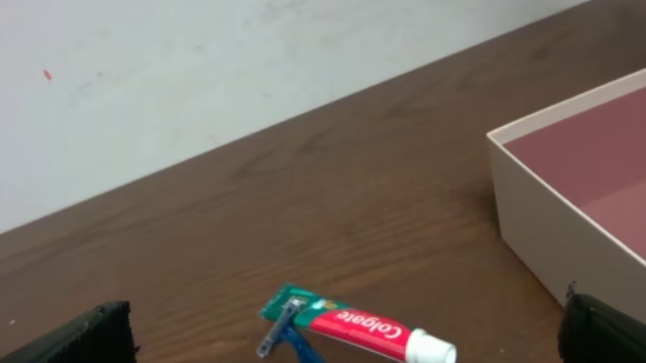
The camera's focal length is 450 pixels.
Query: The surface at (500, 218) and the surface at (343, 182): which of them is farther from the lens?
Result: the surface at (343, 182)
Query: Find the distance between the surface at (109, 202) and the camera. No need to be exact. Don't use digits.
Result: five hundred ninety-two millimetres
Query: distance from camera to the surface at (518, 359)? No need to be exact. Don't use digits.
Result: two hundred fifty-two millimetres
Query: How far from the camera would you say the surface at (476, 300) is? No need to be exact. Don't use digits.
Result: two hundred ninety-two millimetres
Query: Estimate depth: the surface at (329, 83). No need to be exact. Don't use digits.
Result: six hundred twenty millimetres
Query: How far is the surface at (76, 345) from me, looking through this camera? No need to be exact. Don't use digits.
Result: seventy-nine millimetres
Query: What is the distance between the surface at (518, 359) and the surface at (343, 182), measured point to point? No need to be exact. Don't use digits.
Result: two hundred forty-two millimetres
